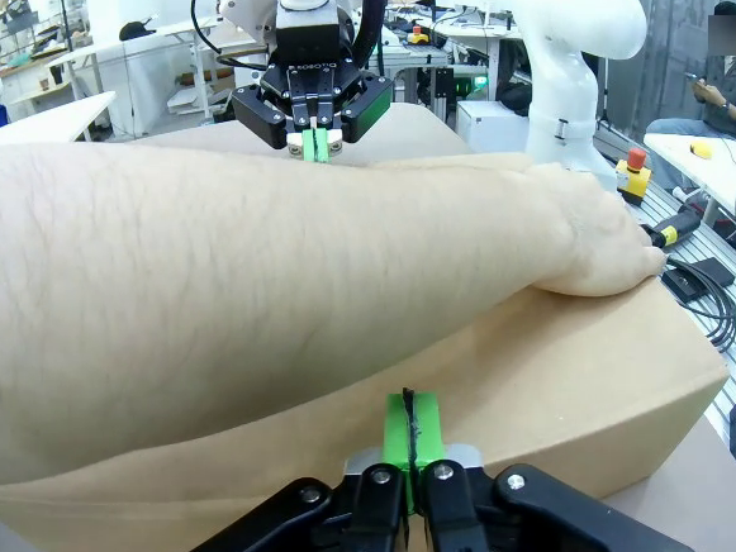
**Question:** Which is farther out, the point at (577, 281) or the point at (193, 96)? Answer in a sentence.
**Answer:** The point at (193, 96) is deeper.

**Question:** Which is farther out, the point at (375, 189) or the point at (716, 372)? Answer in a sentence.
**Answer:** The point at (716, 372) is deeper.

**Question:** Which is farther out, the point at (36, 125) or the point at (422, 441)? Answer in a sentence.
**Answer:** The point at (36, 125) is deeper.

**Question:** So how far away from us is the point at (357, 248) in this picture? Answer in a sentence.
**Answer:** It's 12.3 centimetres away.

